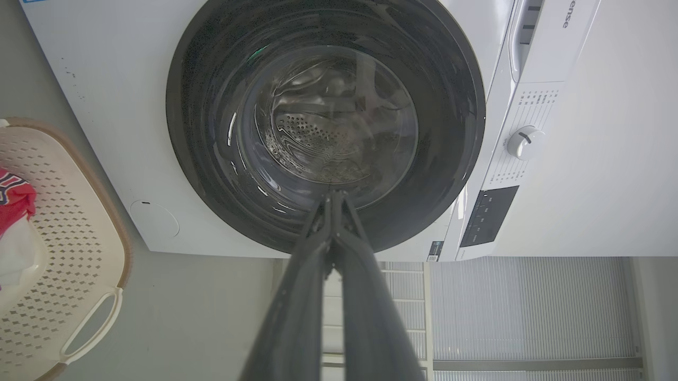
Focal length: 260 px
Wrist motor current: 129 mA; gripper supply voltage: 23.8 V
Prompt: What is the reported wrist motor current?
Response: 129 mA

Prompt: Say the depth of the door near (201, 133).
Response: 0.423 m

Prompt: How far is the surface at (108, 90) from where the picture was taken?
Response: 0.425 m

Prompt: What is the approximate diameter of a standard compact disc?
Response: About 12 centimetres

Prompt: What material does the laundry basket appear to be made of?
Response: The laundry basket appears to be made of plastic.

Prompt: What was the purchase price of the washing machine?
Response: The photo cannot tell.

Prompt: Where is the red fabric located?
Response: The red fabric is in the perforated basket.

